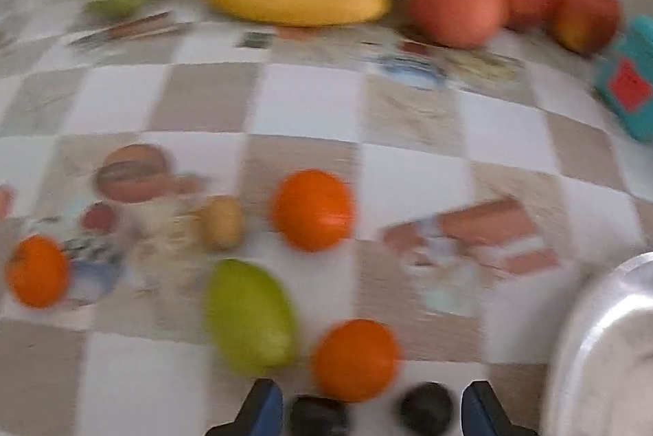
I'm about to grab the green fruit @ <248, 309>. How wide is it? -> 35 mm
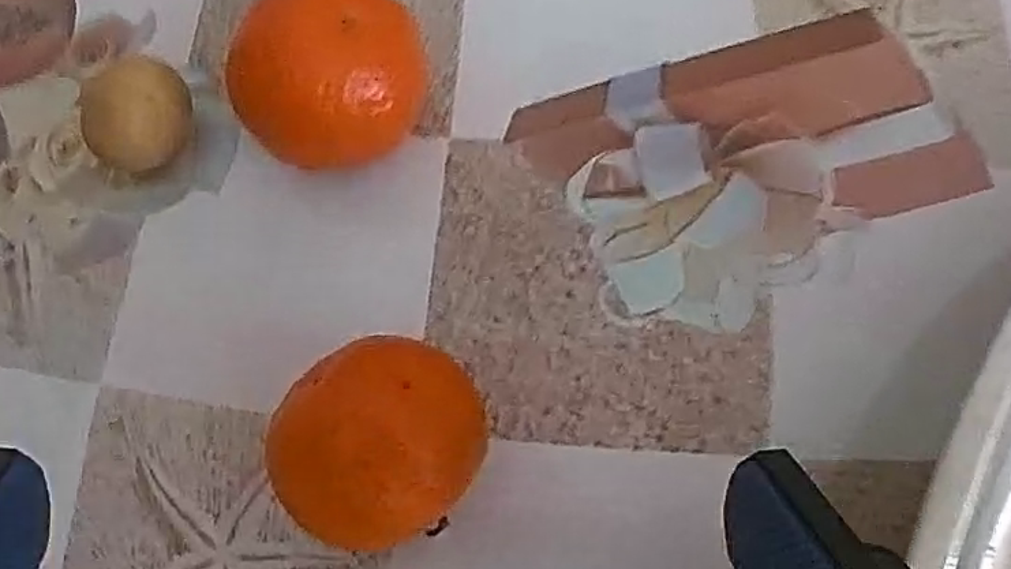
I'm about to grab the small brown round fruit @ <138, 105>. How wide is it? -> 25 mm
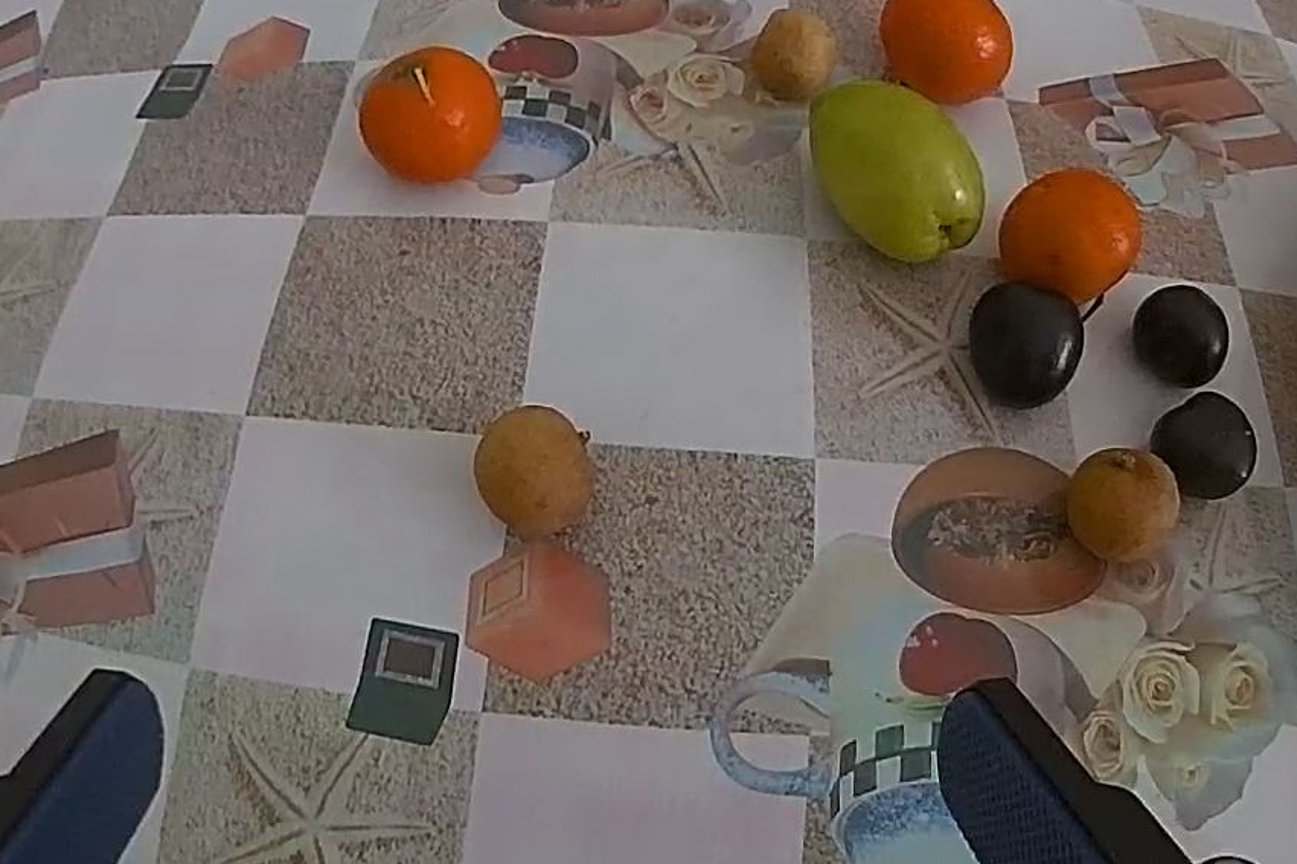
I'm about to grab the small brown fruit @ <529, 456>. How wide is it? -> 23 mm
